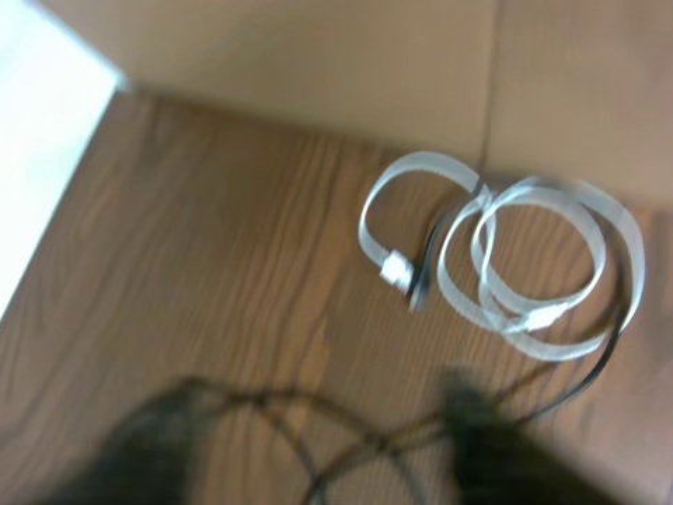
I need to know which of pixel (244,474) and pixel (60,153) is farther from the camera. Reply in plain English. Pixel (60,153), it's more distant.
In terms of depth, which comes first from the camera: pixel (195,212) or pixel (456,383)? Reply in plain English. I'd say pixel (456,383).
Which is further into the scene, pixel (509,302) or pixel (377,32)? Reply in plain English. That's pixel (509,302).
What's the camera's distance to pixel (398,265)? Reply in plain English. It's roughly 14.3 inches from the lens.
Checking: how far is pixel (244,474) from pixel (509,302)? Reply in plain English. Approximately 9.5 inches.
